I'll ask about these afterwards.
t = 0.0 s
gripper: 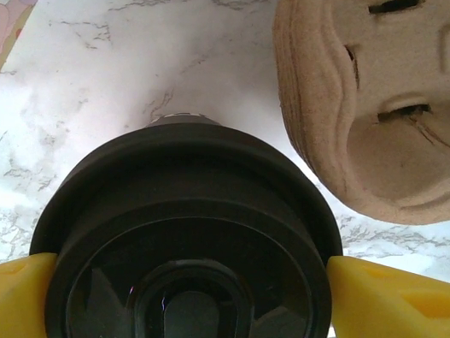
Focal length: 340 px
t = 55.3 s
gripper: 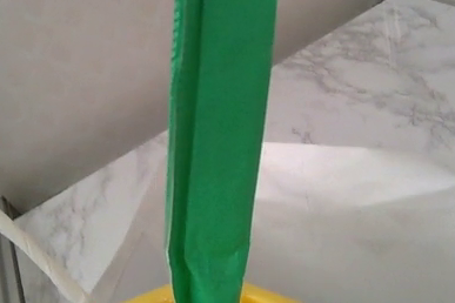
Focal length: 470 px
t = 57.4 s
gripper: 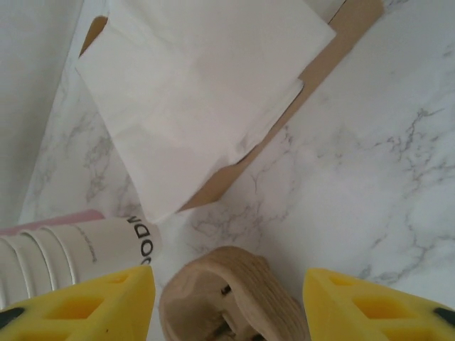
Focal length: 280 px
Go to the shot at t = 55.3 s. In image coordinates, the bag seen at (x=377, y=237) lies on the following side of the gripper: right.
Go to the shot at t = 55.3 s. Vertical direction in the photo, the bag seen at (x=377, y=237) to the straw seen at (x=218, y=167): up.
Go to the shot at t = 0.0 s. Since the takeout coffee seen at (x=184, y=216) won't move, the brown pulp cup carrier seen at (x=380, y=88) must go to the left in the image to meet it.
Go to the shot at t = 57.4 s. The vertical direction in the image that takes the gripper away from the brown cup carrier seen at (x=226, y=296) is up.
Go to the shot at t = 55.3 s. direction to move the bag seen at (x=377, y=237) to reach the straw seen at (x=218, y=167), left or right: left
